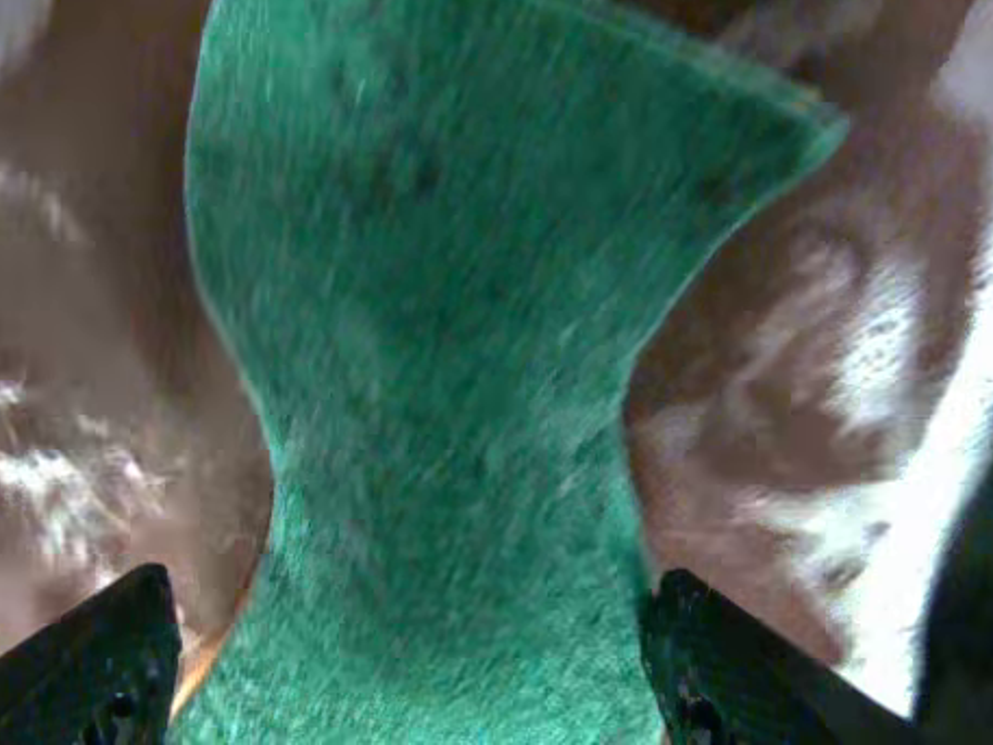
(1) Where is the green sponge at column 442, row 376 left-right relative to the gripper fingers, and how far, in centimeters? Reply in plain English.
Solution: 0.5cm right to line up with the green sponge at column 442, row 376.
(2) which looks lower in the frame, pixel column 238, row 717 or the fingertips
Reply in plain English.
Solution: Pixel column 238, row 717 is lower in the frame.
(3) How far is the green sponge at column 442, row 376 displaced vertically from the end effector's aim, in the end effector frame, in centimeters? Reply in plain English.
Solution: Estimate: 2.6cm up.
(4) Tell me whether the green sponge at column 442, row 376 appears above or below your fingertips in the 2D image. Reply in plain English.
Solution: The green sponge at column 442, row 376 appears above the fingertips in the 2D image.
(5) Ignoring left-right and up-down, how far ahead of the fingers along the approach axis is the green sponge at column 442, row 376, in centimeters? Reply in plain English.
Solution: Still 1.7cm.
